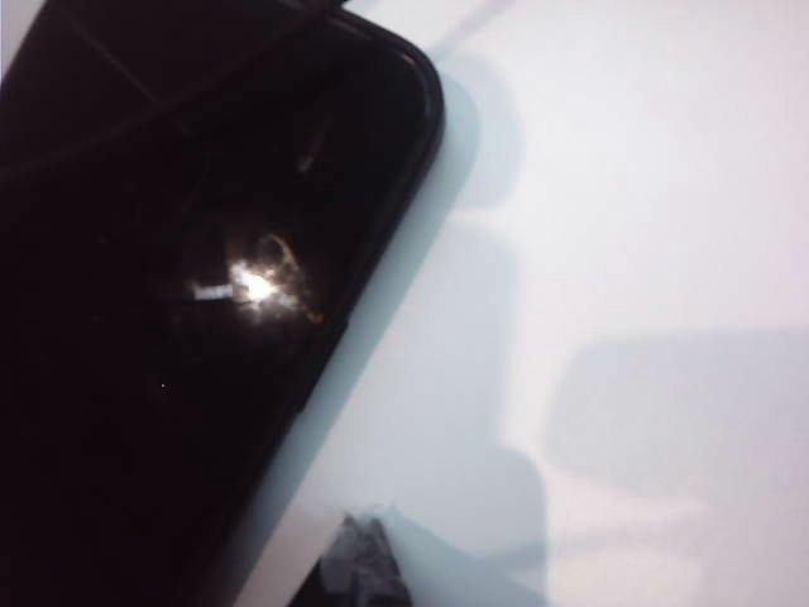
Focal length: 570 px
I'm trying to aim at the black phone — tell me the sideways and up/down shift. [millimetres]
29 millimeters left, 47 millimeters up
Suppose you drive the end effector forward by 30 millimeters. Would you still come up short of the black phone?
yes
